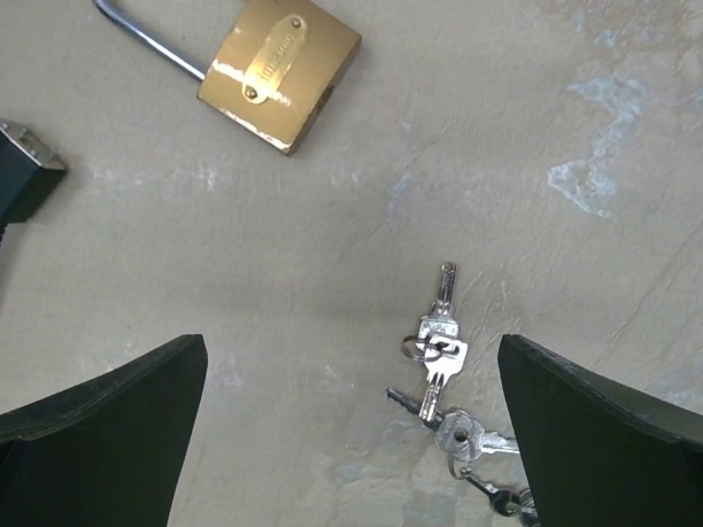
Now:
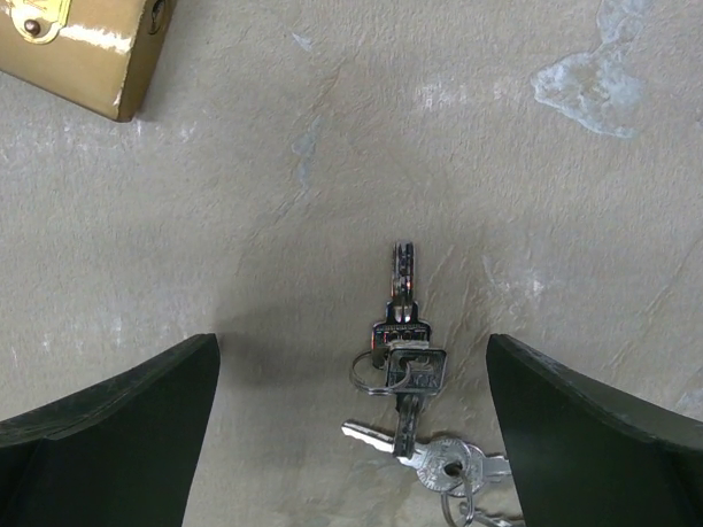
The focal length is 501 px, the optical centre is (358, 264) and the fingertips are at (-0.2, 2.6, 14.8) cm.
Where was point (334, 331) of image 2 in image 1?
[392, 318]
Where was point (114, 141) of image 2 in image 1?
[274, 168]
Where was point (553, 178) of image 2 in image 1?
[554, 236]
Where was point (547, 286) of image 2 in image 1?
[543, 309]
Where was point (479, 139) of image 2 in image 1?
[509, 203]
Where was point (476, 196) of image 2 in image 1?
[502, 240]
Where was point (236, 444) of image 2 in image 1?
[305, 393]
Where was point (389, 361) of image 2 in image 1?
[428, 345]
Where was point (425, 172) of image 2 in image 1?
[471, 219]
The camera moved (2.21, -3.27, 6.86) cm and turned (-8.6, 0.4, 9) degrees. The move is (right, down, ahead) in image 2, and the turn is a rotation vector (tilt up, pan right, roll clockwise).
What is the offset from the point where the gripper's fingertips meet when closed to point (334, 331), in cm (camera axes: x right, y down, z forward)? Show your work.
Same point in image 1: (392, 318)
Lens distortion: small
Without the rotation = (392, 318) rotated by (8.6, -0.4, -9) degrees = (390, 237)
Parallax in y = 237 - 331 = -94 px
Pixels from centre = 237 - 264 = -27 px
Depth = (focal length · move down - pixels from centre · move ahead) / parallax = (501 · (-3.27) - (-27) · 6.86) / (-94) = (-1638.27 - (-185.22)) / (-94) = -1453.05 / (-94) = 15.5 cm
Right of the camera = (x - centre x) · depth / focal length = (334 - 358) · 15.5 / 501 = -0.7 cm
Down from the camera = (y - centre y) · depth / focal length = (331 - 264) · 15.5 / 501 = 2.1 cm
From the fingertips = (right, down, depth) - fingertips = (-0.7, 2.1, 15.5) - (-0.2, 2.6, 14.8) = (-0.5, -0.5, 0.7) cm
Between the fingers? maybe
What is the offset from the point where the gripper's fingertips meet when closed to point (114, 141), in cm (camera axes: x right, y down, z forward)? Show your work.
Same point in image 1: (274, 168)
Lens distortion: small
Without the rotation = (274, 168) rotated by (8.6, -0.4, -9) degrees = (246, 103)
Parallax in x = 246 - 114 = 132 px
Pixels from centre = 246 - 358 = -112 px
Depth = (focal length · move right - pixels from centre · move ahead) / parallax = (501 · 2.21 - (-112) · 6.86) / 132 = (1107.21 - (-768.32)) / 132 = 1875.53 / 132 = 14.2 cm
Right of the camera = (x - centre x) · depth / focal length = (114 - 358) · 14.2 / 501 = -6.9 cm
Down from the camera = (y - centre y) · depth / focal length = (141 - 264) · 14.2 / 501 = -3.5 cm
From the fingertips = (right, down, depth) - fingertips = (-6.9, -3.5, 14.2) - (-0.2, 2.6, 14.8) = (-6.7, -6.1, -0.6) cm
Between the fingers? no
